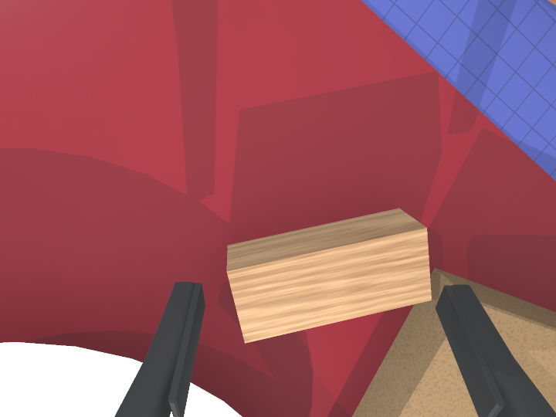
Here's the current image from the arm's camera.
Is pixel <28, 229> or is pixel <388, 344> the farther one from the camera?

pixel <388, 344>

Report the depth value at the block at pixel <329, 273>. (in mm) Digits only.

125

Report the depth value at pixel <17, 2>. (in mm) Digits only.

111

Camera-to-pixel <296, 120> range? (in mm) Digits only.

130

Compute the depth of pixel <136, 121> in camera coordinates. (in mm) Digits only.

125

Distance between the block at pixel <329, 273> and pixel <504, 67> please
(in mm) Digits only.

95

